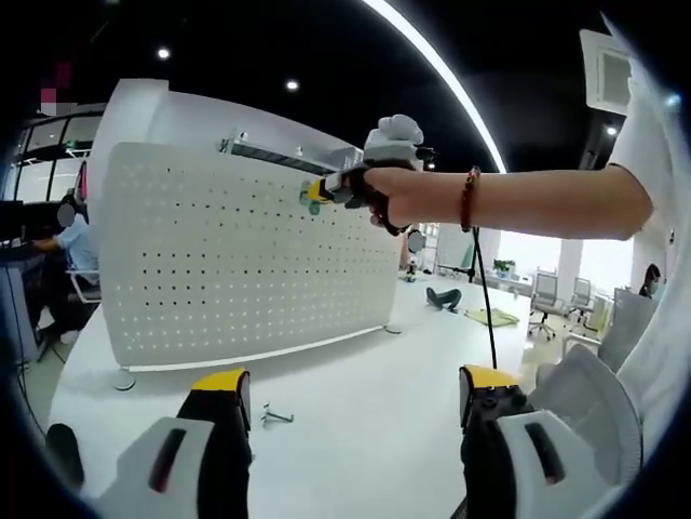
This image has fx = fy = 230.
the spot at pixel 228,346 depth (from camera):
0.359 meters
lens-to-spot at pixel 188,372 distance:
0.293 meters
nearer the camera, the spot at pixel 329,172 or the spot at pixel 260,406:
the spot at pixel 260,406
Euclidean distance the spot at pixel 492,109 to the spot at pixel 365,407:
3.441 meters
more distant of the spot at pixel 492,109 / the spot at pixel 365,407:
the spot at pixel 492,109
